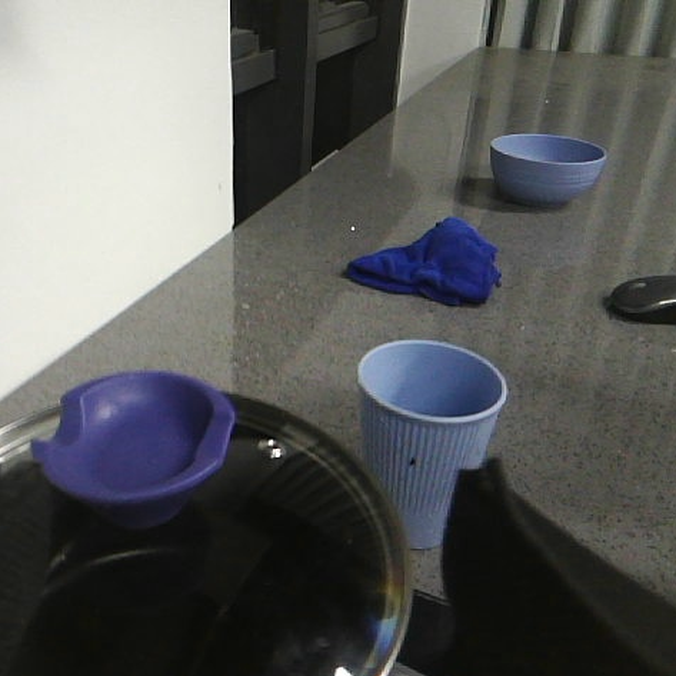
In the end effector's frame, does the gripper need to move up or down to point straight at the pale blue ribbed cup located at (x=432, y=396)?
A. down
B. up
A
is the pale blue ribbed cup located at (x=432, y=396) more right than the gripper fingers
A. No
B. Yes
B
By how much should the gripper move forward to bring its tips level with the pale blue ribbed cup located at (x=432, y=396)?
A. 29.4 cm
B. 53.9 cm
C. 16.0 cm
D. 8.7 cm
A
